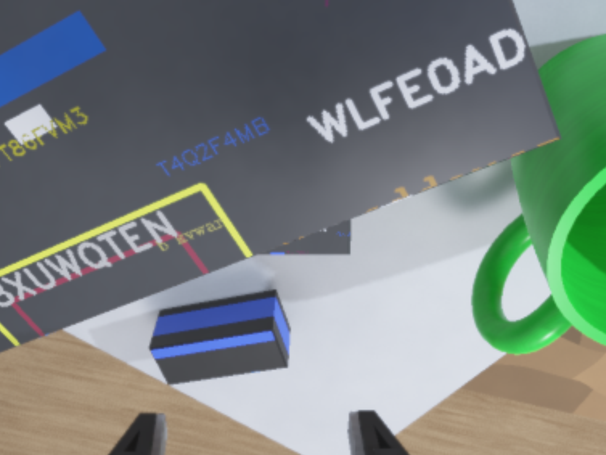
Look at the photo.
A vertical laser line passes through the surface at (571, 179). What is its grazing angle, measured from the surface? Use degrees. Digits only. 1
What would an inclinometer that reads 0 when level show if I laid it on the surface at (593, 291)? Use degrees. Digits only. 88
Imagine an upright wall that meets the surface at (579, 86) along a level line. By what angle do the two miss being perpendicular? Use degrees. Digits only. 85
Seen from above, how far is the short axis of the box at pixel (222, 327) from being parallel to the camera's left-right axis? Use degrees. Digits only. 73
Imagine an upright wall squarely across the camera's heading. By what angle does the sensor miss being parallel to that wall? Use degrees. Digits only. 54
